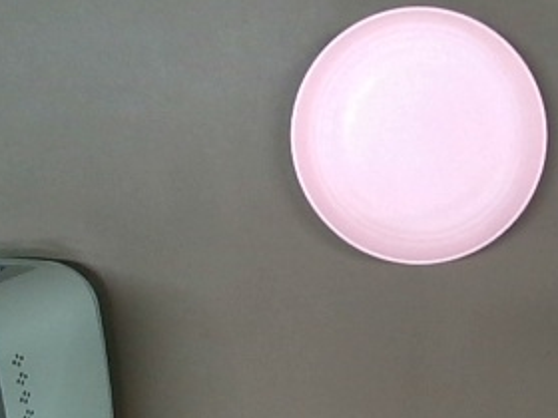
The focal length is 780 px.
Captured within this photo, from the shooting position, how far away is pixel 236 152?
648 mm

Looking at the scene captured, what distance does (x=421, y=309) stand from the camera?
2.070 feet

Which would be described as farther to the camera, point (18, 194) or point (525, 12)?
point (18, 194)

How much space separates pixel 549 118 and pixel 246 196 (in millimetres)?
254

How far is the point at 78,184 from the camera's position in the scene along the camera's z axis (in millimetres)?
677

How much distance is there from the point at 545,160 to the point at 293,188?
20.5 cm

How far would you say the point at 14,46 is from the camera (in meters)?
0.673

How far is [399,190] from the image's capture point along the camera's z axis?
62.2 cm

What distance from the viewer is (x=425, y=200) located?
618 millimetres

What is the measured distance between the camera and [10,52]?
675mm

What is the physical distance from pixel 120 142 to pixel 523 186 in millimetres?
330

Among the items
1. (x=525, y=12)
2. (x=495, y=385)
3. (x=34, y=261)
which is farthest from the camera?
(x=34, y=261)

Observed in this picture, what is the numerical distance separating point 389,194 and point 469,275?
9.4 centimetres

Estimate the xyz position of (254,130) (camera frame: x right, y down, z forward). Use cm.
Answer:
(-1.8, -6.3, 64.3)

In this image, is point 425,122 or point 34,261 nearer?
point 425,122

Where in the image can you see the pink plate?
(417, 134)

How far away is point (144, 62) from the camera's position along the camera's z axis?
2.144 feet

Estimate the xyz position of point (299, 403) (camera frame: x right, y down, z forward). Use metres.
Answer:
(0.019, 0.167, 0.662)
